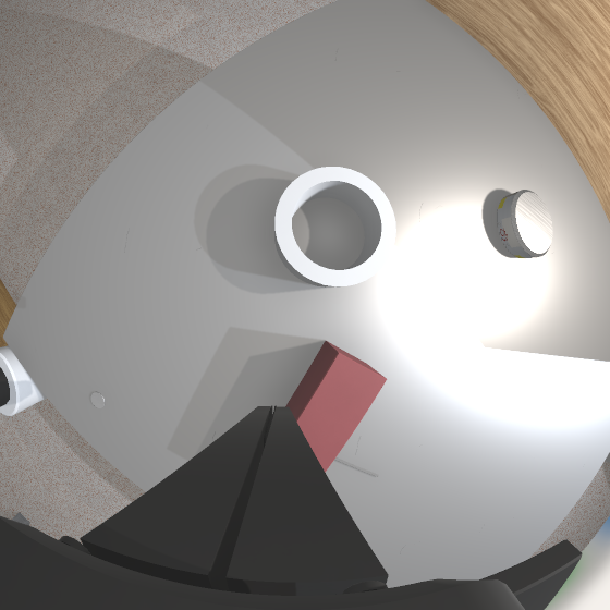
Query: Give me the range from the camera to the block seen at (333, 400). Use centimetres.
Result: 23.2 centimetres
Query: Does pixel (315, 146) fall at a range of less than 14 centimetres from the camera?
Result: no
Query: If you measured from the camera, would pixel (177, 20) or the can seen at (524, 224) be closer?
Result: the can seen at (524, 224)
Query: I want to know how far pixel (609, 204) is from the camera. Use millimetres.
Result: 318 millimetres
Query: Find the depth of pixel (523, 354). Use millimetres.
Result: 320 millimetres
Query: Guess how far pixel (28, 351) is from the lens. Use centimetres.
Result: 24.9 centimetres
